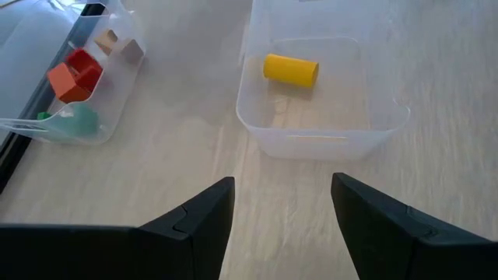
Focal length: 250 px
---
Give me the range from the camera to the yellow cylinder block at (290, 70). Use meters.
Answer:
0.291 m
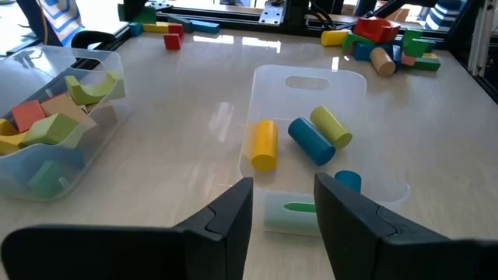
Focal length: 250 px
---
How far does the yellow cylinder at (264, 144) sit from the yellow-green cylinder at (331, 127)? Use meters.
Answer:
0.091 m
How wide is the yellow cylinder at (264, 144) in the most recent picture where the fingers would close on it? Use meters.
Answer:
0.030 m
